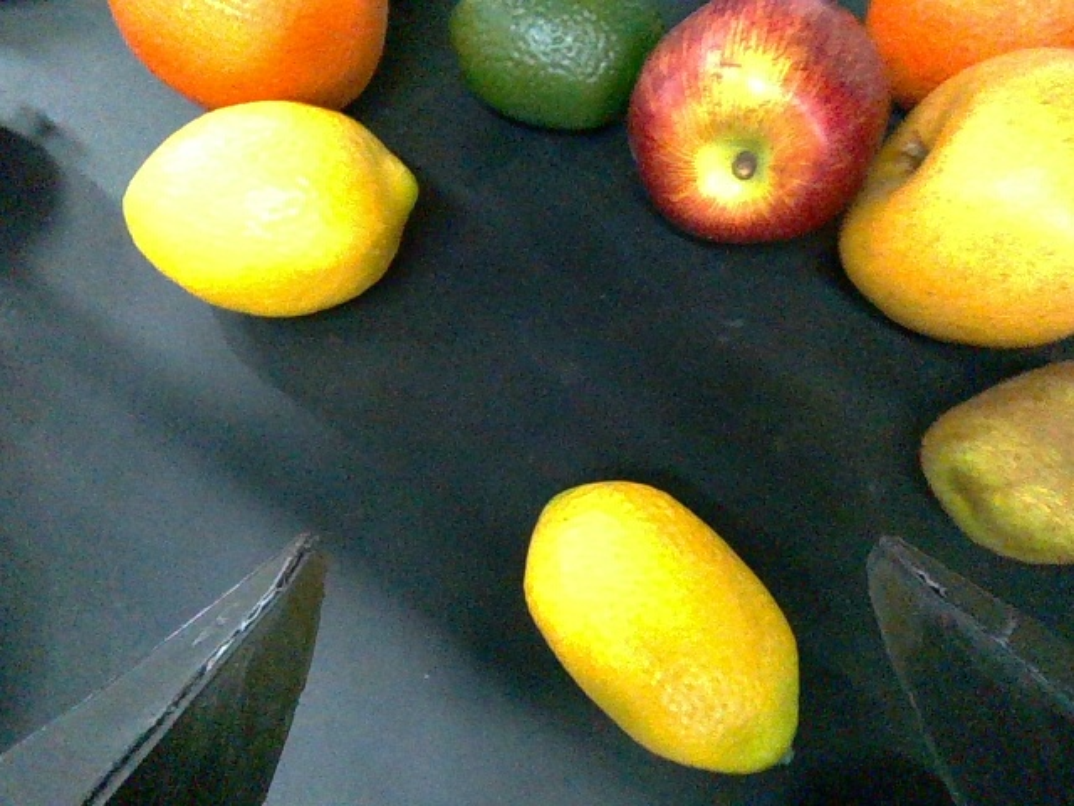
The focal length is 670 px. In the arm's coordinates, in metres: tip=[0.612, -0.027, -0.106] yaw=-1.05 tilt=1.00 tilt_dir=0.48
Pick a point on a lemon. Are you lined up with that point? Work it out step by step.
Lemon: pixel (663, 622)
Spot straight below the gripper: (544, 634)
Offset right in the image ≈ 0.027 m
Offset up in the image ≈ 0.002 m
Image right, in the arm's axes = (cos(yaw), sin(yaw)) = (cos(-1.05), sin(-1.05)) = (0.498, -0.867)
Image up, in the arm's axes = (-sin(yaw), cos(yaw)) = (0.867, 0.498)
Move = offset right × image right + offset up × image up = 0.027 × (0.498, -0.867) + 0.002 × (0.867, 0.498) = (0.015, -0.022) m
New position = tip + move = (0.612, -0.027) + (0.015, -0.022) = (0.627, -0.049) m
Length of the move = √(0.015² + (-0.022)²) = 0.027 m
Lined up (within 0.02 m)? 0.027 ≥ 0.02, so no
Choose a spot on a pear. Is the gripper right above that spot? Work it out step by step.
Pear: pixel (1007, 462)
Spot straight below the gripper: (544, 634)
Offset right in the image ≈ 0.124 m
Offset up in the image ≈ 0.046 m
Image right, in the arm's axes = (cos(yaw), sin(yaw)) = (cos(-1.05), sin(-1.05)) = (0.498, -0.867)
Image up, in the arm's axes = (-sin(yaw), cos(yaw)) = (0.867, 0.498)
Move = offset right × image right + offset up × image up = 0.124 × (0.498, -0.867) + 0.046 × (0.867, 0.498) = (0.102, -0.085) m
New position = tip + move = (0.612, -0.027) + (0.102, -0.085) = (0.714, -0.112) m
Length of the move = √(0.102² + (-0.085)²) = 0.133 m
Lined up (within 0.02 m)? 0.133 ≥ 0.02, so no
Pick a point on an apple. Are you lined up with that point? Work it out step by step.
Apple: pixel (755, 115)
Spot straight below the gripper: (544, 634)
Offset right in the image ≈ 0.056 m
Offset up in the image ≈ 0.140 m
Image right, in the arm's axes = (cos(yaw), sin(yaw)) = (cos(-1.05), sin(-1.05)) = (0.498, -0.867)
Image up, in the arm's axes = (-sin(yaw), cos(yaw)) = (0.867, 0.498)
Move = offset right × image right + offset up × image up = 0.056 × (0.498, -0.867) + 0.140 × (0.867, 0.498) = (0.149, 0.021) m
New position = tip + move = (0.612, -0.027) + (0.149, 0.021) = (0.761, -0.006) m
Length of the move = √(0.149² + 0.021²) = 0.150 m
Lined up (within 0.02 m)? 0.150 ≥ 0.02, so no
